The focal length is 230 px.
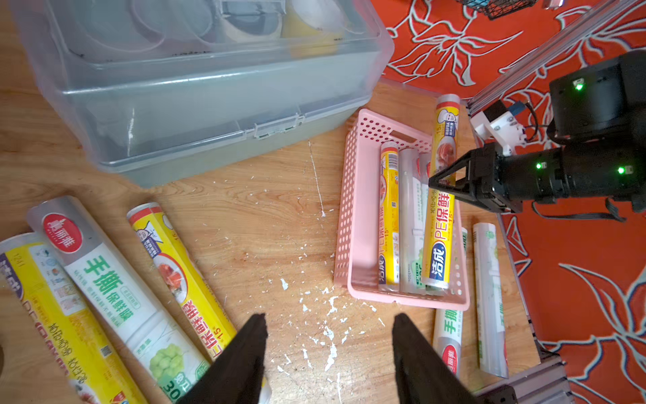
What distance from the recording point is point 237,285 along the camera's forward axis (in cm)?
36.3

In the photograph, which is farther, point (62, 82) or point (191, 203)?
point (191, 203)

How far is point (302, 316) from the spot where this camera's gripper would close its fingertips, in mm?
325

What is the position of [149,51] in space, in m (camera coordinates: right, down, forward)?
(-0.156, -0.119, 0.199)

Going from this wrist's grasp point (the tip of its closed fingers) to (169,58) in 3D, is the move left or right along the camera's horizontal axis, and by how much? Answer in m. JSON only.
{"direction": "left", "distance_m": 0.142}

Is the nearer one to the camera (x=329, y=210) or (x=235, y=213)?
(x=235, y=213)

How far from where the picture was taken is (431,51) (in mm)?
633

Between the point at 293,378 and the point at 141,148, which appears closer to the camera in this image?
the point at 141,148

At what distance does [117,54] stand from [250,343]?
9.60 inches

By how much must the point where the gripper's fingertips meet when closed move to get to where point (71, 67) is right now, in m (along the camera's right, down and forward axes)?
(-0.200, -0.144, 0.081)

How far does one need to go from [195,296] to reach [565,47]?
1.01 metres

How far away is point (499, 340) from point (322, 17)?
25.70 inches

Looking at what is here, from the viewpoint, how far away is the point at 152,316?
28.0 cm

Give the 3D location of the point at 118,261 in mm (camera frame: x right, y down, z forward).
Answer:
(-265, 79, 288)

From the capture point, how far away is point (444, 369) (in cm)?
6.6

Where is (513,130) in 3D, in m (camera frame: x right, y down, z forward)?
(0.270, -0.088, 0.327)

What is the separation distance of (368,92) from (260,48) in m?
0.24

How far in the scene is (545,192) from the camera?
0.899 ft

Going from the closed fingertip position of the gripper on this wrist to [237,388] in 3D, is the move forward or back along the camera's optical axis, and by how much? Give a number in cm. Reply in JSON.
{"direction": "back", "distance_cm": 2.7}

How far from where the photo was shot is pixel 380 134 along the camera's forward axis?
0.51 meters

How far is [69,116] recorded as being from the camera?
0.640 feet

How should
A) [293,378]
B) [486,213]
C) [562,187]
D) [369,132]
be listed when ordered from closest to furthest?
[562,187]
[293,378]
[369,132]
[486,213]

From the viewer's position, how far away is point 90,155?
0.24 m

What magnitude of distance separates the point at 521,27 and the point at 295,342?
2.886ft

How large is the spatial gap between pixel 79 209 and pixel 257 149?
24.1 cm

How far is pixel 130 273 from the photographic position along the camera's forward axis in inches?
11.42

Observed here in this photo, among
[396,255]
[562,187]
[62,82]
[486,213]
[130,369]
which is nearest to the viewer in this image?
[62,82]
